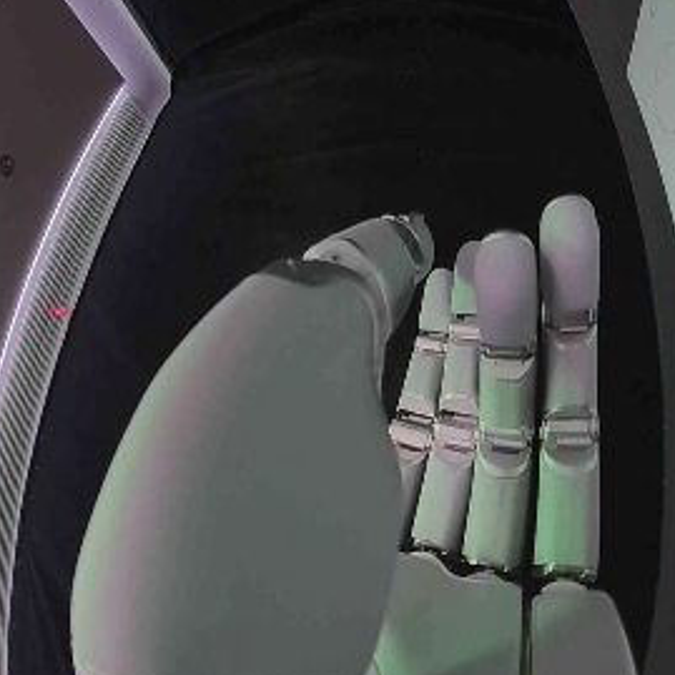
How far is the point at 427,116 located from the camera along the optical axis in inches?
32.25

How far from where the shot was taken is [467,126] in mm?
763

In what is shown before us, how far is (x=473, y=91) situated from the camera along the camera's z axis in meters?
0.783

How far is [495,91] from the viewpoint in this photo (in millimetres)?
756

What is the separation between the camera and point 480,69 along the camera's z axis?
31.24 inches

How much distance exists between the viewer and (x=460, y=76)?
81.2 cm

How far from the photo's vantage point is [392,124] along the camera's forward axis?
858 mm

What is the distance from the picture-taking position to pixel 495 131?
729 mm
